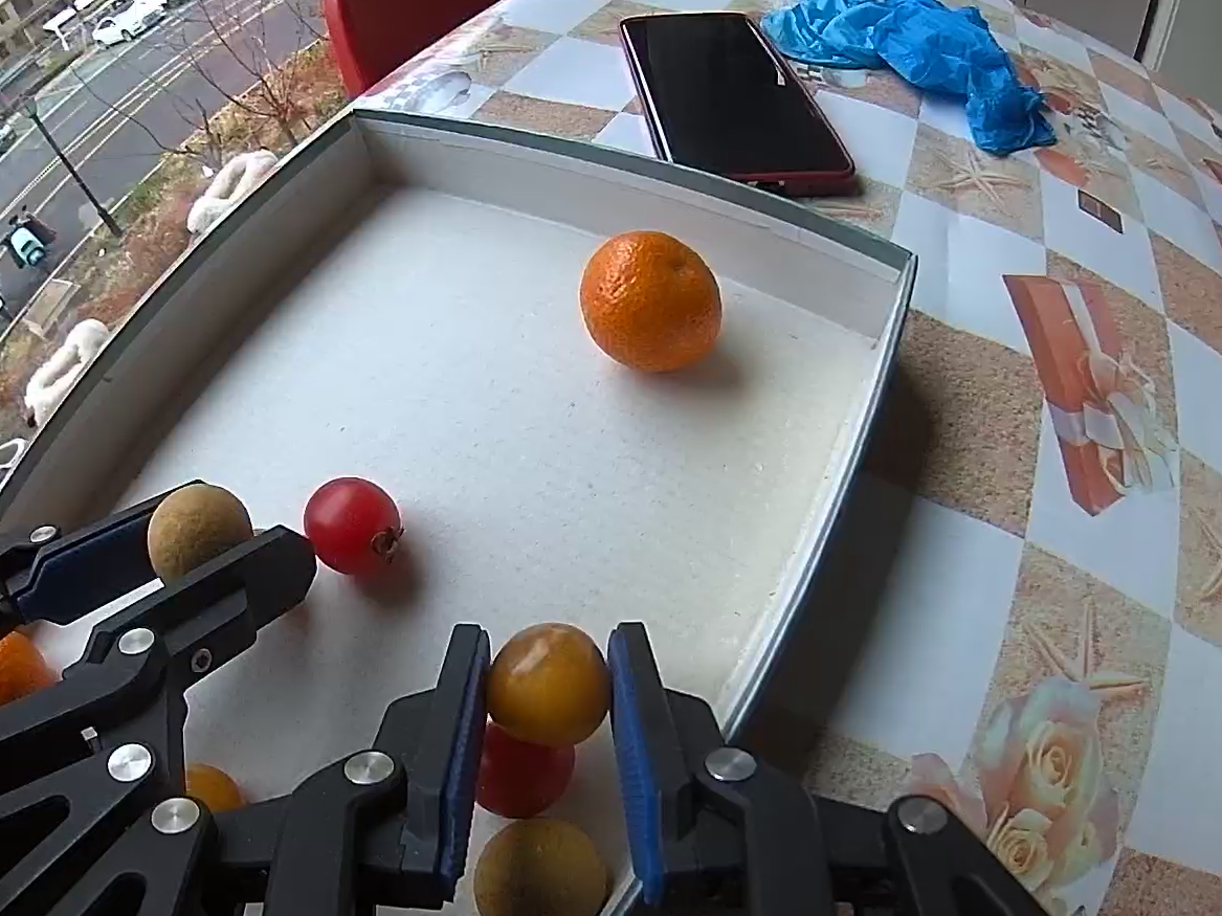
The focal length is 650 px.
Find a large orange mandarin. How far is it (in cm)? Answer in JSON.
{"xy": [650, 299], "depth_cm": 15.1}
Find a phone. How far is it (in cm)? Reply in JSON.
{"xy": [726, 106], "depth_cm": 22.8}
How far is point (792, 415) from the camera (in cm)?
16.3
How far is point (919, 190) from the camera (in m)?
0.20
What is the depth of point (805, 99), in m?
0.22
